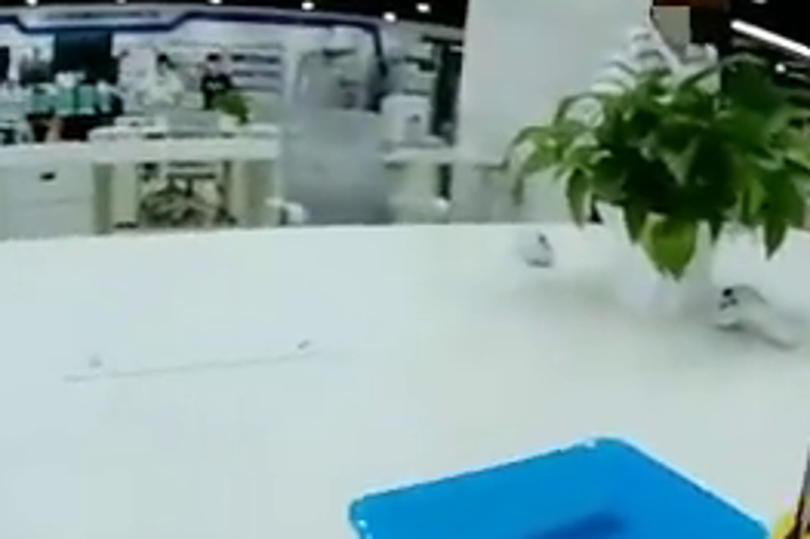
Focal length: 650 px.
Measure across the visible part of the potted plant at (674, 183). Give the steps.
True size ~ 25.8 cm
Endpoints: (644, 75), (701, 276)
Size in the image = sqrt((701 - 644)**2 + (276 - 75)**2) = 209 px
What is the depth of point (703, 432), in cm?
49.3
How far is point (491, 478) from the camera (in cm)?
31.7
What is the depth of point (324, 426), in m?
0.45
